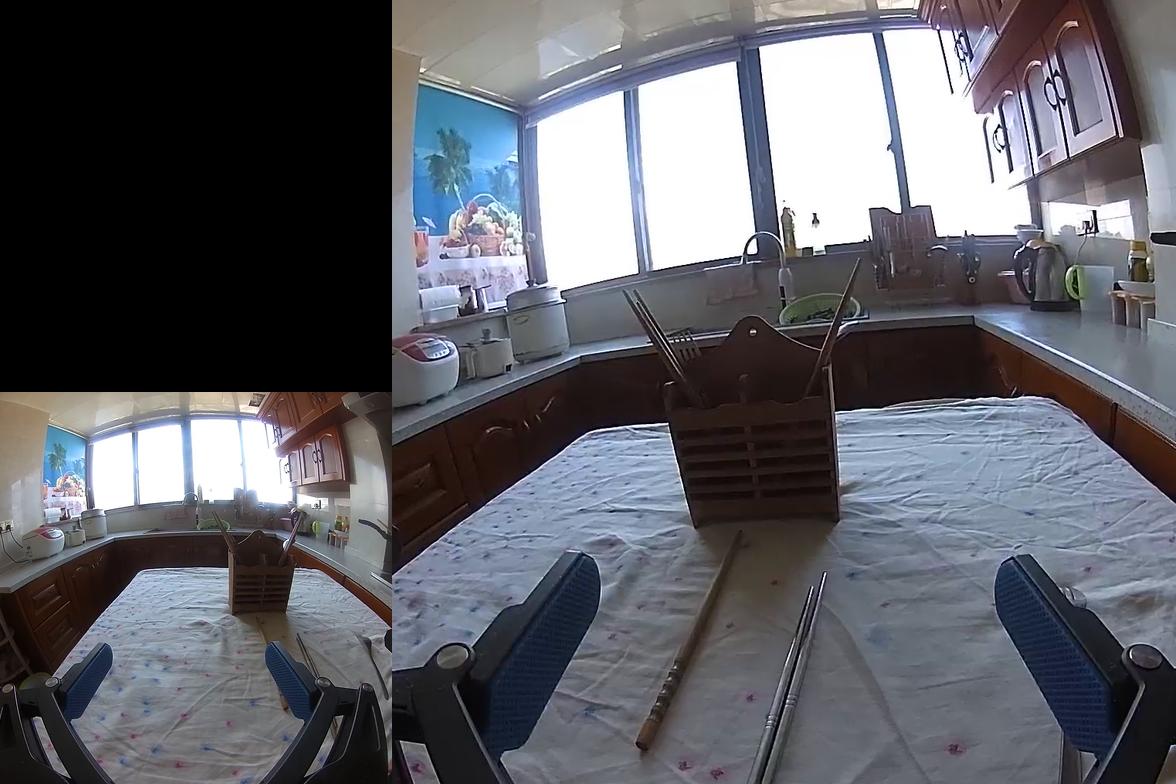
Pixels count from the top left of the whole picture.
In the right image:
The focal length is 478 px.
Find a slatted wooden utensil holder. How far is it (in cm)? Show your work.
Pixel: (759, 458)
Endpoints: (744, 318), (756, 519)
Apparent span = √((756 - 744)² + (519 - 318)²) = 201 px
Physical span ≈ 19.2 cm
Depth = focal length × physical span / apparent span = 478 × 19.2 / 201 = 45.7 cm
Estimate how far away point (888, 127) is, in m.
1.95
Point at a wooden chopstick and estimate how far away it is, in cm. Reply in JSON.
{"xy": [691, 649], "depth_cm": 27.6}
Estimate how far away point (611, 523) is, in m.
0.46
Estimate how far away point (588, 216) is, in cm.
227.8
